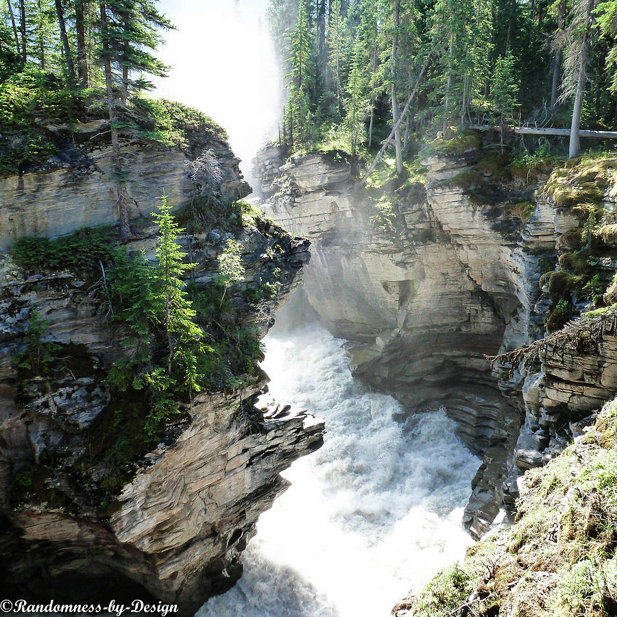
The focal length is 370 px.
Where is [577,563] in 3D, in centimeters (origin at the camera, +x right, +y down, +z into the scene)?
(362, 343, 497)

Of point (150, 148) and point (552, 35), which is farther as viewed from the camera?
point (552, 35)

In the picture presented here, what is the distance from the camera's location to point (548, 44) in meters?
28.1

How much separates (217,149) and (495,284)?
1669cm

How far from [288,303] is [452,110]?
20.3 meters

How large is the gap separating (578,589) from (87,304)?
47.4 feet

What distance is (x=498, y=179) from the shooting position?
799 inches

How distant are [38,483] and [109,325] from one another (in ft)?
17.1

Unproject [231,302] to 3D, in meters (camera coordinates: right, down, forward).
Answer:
(-3.24, -0.24, 15.54)

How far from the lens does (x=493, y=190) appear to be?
20.2 metres

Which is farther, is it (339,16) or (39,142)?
(339,16)

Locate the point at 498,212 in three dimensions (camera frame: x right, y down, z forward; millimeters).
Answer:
(10102, -5097, 19703)

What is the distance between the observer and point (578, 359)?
11.3 m

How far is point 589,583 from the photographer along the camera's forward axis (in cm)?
455

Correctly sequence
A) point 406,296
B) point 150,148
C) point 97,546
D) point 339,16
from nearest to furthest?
1. point 97,546
2. point 150,148
3. point 406,296
4. point 339,16

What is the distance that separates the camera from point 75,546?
13.0 meters

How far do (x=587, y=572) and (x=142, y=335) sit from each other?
12.5 meters

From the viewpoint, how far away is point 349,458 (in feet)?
70.3

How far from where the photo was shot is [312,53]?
124 ft

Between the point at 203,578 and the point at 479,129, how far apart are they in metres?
27.3

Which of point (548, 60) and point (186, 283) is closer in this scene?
point (186, 283)

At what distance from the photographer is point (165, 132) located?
47.4 feet

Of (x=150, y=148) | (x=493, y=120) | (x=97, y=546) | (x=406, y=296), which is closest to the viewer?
(x=97, y=546)
